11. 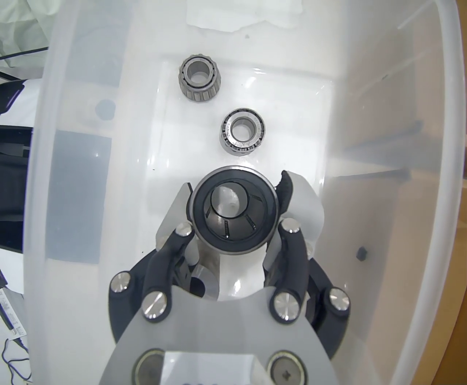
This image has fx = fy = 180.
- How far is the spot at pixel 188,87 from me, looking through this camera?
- 14.9cm
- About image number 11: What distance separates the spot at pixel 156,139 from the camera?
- 16.4cm
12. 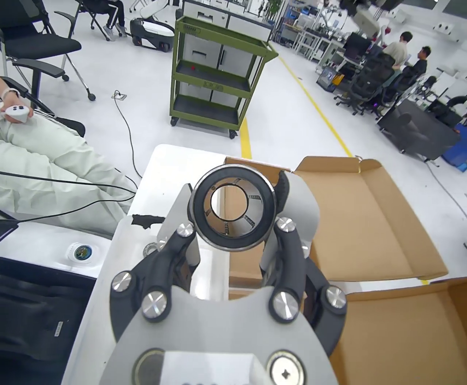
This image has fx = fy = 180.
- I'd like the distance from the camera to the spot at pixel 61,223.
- 59.1cm
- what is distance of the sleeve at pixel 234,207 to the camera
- 47.6cm
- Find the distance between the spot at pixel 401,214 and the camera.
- 39.2cm
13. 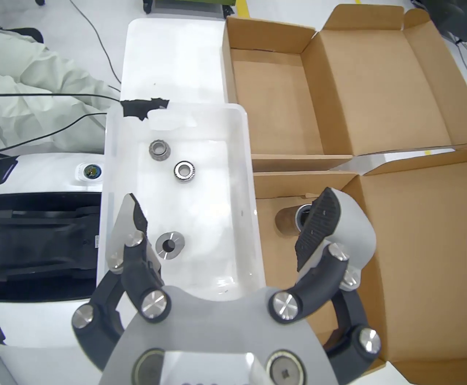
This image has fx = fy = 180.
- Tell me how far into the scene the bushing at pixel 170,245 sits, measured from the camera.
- 25.8cm
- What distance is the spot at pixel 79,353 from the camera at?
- 43.7cm
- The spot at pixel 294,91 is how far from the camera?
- 39.4cm
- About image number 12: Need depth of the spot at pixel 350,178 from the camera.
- 49.9cm
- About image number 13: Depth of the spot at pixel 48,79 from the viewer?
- 47.6cm
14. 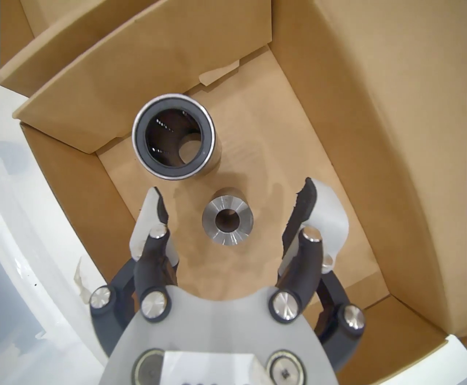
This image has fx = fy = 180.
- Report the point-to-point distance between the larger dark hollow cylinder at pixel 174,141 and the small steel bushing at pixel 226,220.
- 8.3cm
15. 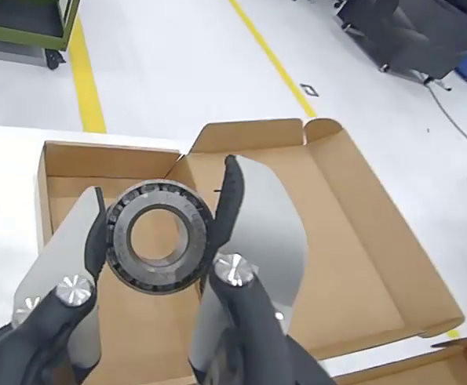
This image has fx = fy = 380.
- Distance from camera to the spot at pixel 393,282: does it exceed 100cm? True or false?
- false
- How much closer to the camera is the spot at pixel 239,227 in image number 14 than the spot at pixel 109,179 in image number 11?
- 4.1cm
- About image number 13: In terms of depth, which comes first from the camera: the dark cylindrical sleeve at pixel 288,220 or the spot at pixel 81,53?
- the dark cylindrical sleeve at pixel 288,220
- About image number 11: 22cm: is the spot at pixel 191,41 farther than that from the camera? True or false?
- false
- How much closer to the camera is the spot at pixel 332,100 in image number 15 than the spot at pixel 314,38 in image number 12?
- 172.1cm
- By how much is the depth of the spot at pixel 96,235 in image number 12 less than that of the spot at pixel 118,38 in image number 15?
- 131.2cm
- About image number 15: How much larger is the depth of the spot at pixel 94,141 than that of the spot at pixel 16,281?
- 13.9cm
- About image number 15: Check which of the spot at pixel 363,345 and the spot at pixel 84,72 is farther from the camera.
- the spot at pixel 84,72
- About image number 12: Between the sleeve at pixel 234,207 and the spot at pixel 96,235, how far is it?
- 50.4cm
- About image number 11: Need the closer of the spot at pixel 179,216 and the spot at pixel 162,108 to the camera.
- the spot at pixel 179,216
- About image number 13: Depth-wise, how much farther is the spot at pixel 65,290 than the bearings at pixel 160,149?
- 15.3cm
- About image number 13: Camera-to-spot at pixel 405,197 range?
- 26.1cm
